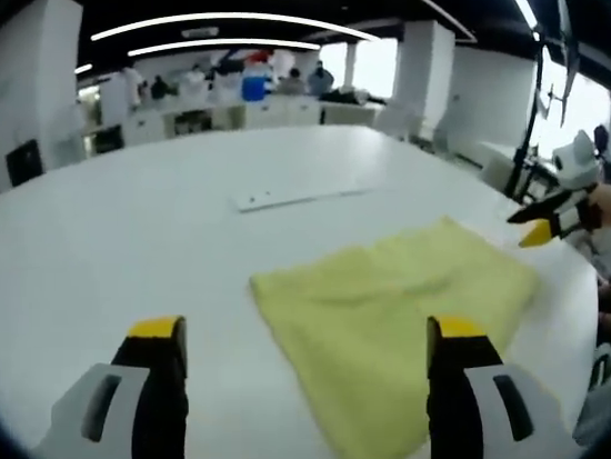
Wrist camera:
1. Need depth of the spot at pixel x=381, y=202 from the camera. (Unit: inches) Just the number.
16.4
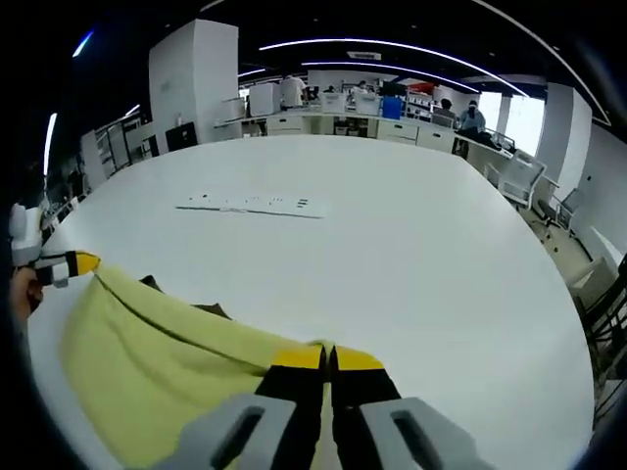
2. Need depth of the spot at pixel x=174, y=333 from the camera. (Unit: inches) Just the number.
5.0
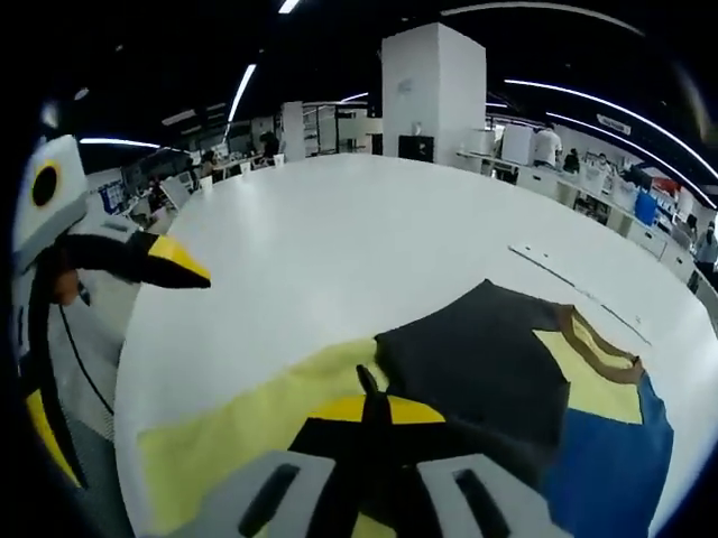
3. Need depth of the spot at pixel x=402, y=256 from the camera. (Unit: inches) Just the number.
12.0
